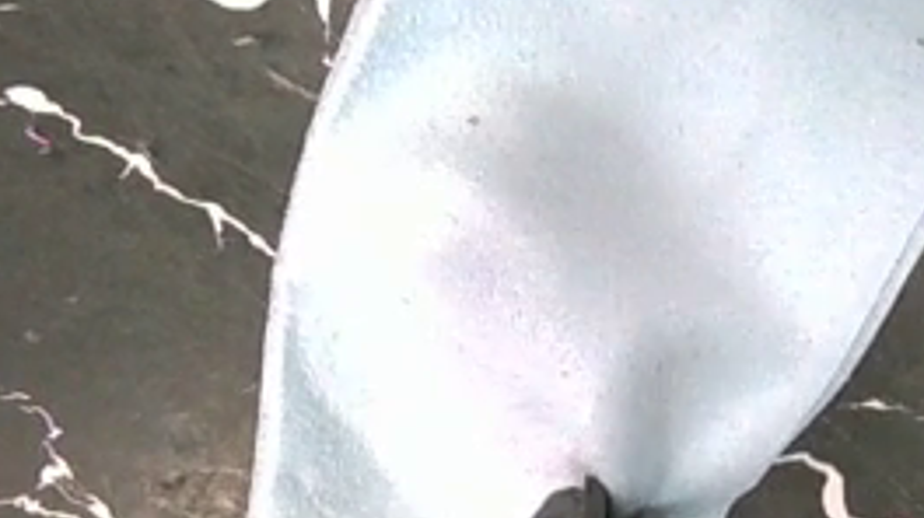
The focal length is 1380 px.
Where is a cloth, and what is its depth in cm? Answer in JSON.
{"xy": [635, 159], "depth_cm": 13.9}
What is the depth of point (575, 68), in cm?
13.6
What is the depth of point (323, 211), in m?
0.148
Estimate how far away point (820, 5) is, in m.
0.133
